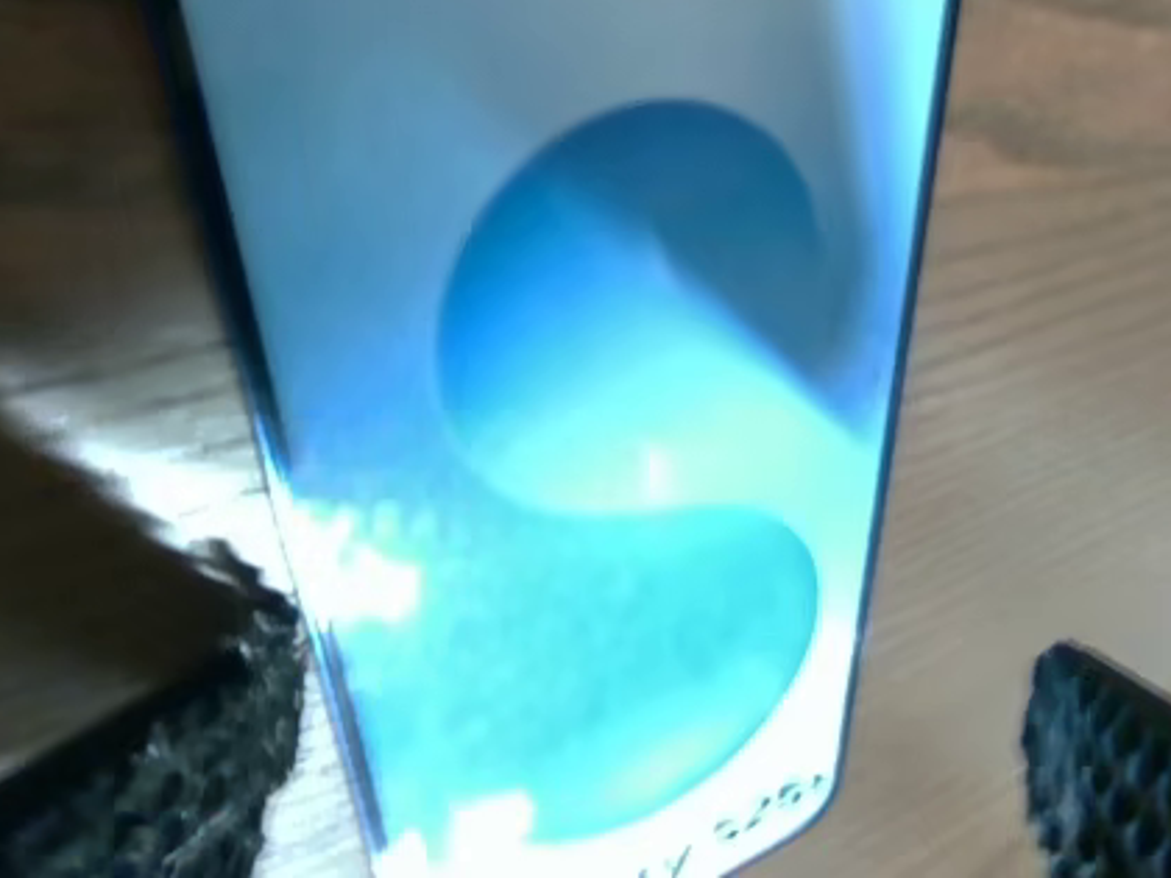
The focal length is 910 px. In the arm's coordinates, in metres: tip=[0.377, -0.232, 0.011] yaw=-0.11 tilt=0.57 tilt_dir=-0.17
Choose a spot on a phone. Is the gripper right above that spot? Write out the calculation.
Phone: at (559, 87)
Spot straight below the gripper: (584, 617)
Gap right in the image ≈ -0.001 m
Gap up in the image ≈ 0.060 m
Image right, in the arm's axes = (cos(yaw), sin(yaw)) = (cos(-0.11), sin(-0.11)) = (0.994, -0.110)
Image up, in the arm's axes = (-sin(yaw), cos(yaw)) = (0.110, 0.994)
Move = gap right × image right + gap up × image up = -0.001 × (0.994, -0.110) + 0.060 × (0.110, 0.994) = (0.006, 0.060) m
New position = tip + move = (0.377, -0.232) + (0.006, 0.060) = (0.383, -0.172) m
Distance to move = √(0.006² + 0.060²) = 0.060 m
Lined up (within 0.02 m)? 0.060 ≥ 0.02, so no
